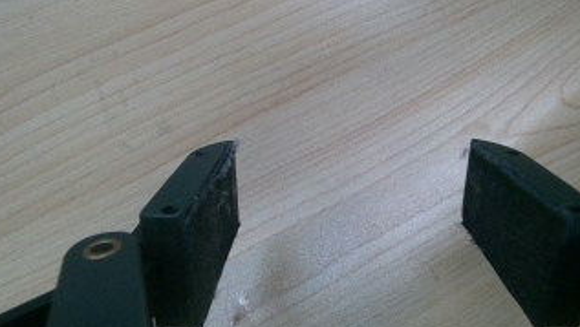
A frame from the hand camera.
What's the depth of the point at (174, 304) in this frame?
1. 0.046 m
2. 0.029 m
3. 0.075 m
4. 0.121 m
3
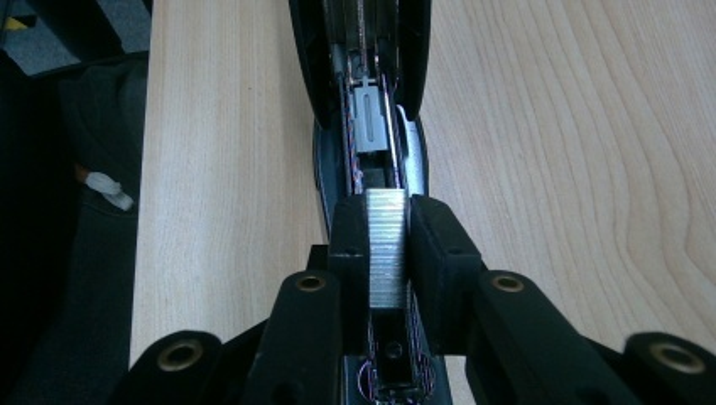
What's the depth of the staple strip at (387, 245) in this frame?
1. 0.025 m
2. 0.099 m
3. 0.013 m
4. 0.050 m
2
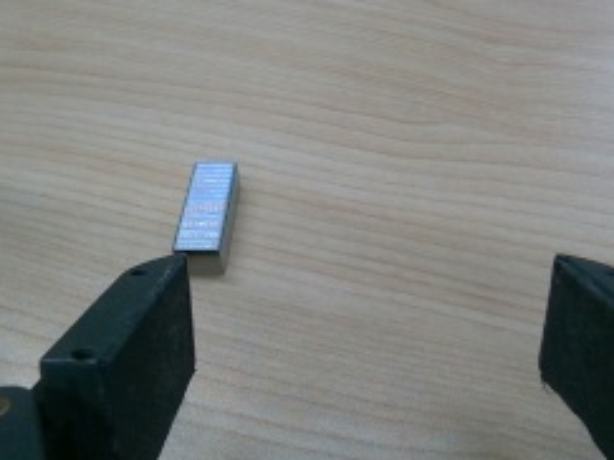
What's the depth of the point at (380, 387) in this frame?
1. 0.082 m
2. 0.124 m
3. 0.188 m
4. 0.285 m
2
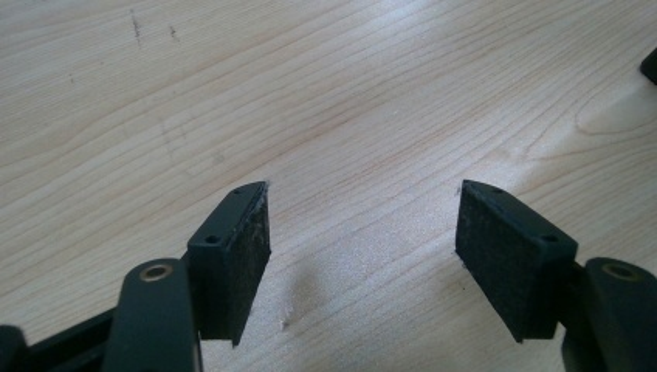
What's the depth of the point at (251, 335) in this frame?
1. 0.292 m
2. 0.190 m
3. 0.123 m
3
